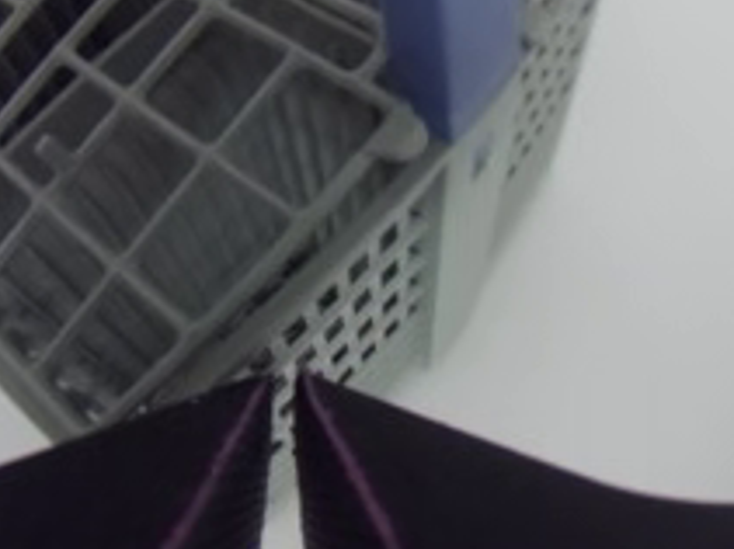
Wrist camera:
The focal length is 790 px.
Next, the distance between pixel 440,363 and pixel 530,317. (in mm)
Approximately 29mm
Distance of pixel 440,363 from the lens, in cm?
Approximately 21.9cm
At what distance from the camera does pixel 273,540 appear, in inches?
Approximately 7.9in
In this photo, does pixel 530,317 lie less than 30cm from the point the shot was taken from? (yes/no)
Yes
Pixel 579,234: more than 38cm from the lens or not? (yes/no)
No
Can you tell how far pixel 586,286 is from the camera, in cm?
Approximately 22.6cm
